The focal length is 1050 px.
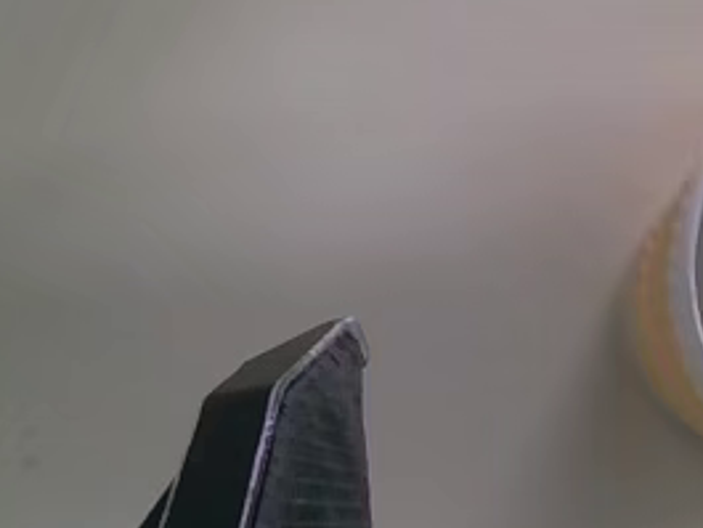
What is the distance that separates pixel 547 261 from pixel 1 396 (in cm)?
11.0

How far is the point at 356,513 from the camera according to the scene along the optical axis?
0.09 meters

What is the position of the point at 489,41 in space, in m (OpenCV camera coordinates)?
(0.029, -0.046, 0.216)

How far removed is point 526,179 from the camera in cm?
21.4

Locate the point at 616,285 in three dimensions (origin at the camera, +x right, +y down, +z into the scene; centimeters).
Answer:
(5.4, 0.4, 21.0)

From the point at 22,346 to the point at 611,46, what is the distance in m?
0.13

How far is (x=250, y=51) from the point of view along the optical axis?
215 mm

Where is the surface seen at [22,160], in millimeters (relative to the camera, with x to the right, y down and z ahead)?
(-64, -20, 212)

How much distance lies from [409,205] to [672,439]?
71 millimetres

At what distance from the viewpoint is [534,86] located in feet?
0.71

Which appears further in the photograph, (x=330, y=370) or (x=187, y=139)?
(x=187, y=139)

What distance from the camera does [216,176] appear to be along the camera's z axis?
213 millimetres

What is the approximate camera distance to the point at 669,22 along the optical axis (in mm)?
216

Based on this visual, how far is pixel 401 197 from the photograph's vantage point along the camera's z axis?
0.701 ft

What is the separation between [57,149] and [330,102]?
5.4cm

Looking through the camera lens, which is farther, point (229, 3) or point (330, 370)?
point (229, 3)

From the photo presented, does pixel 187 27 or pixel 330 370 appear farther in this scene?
pixel 187 27

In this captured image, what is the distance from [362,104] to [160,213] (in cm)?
4.6

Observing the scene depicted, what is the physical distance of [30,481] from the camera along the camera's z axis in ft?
0.68

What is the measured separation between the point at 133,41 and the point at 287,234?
0.05 m

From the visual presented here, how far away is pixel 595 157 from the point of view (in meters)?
0.21
